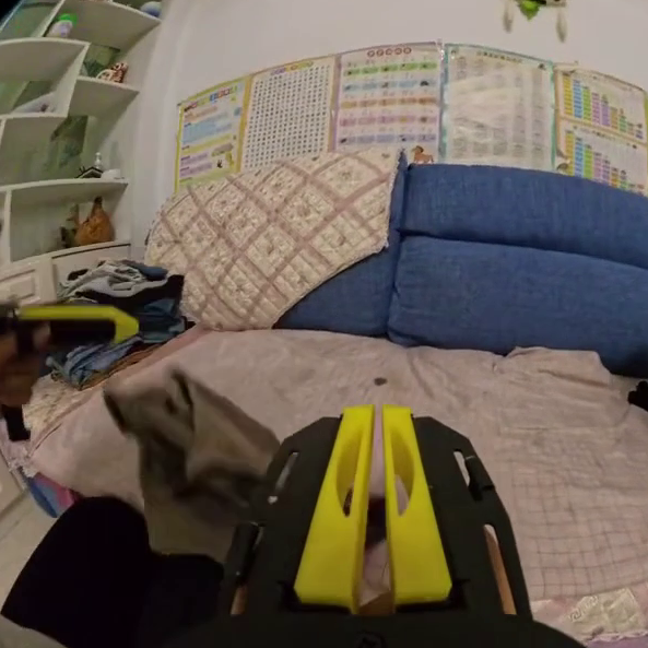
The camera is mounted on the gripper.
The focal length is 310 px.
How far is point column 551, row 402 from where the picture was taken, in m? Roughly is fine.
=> 0.45 m.
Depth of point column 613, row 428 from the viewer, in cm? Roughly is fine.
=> It's about 35 cm away.
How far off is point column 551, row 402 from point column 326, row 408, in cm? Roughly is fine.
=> The distance is about 42 cm.
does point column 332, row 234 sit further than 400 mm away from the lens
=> Yes.
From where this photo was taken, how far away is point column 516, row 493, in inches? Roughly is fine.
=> Its depth is about 10 in.
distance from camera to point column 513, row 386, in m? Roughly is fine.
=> I'd say 0.52 m.
